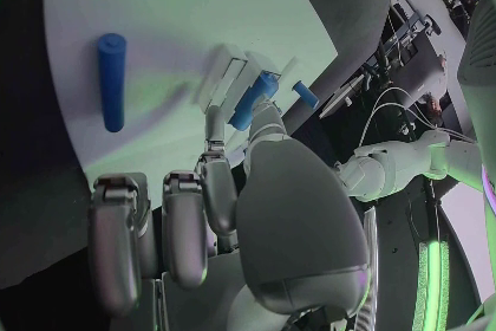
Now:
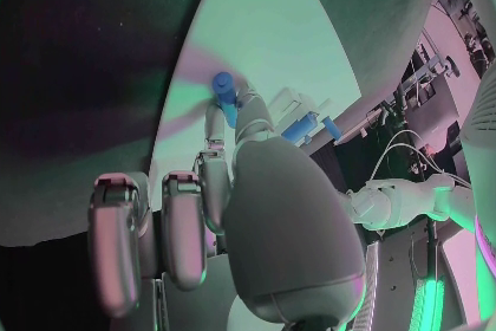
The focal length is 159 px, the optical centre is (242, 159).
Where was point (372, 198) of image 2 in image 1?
[363, 166]
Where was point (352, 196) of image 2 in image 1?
[340, 168]
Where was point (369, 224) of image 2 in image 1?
[362, 195]
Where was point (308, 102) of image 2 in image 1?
[263, 61]
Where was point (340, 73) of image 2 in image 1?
[301, 20]
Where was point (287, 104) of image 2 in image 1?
[226, 65]
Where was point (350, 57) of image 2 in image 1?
out of view
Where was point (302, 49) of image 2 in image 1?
out of view
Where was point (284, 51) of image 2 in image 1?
out of view
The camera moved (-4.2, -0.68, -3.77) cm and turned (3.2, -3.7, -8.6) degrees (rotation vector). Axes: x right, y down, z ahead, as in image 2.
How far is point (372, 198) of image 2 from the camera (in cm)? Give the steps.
In image 1: (363, 166)
Lens distortion: too large to triangulate
Depth ≈ 30.4 cm
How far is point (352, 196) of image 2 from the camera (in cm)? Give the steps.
In image 1: (340, 168)
Lens distortion: too large to triangulate
Depth ≈ 32.6 cm
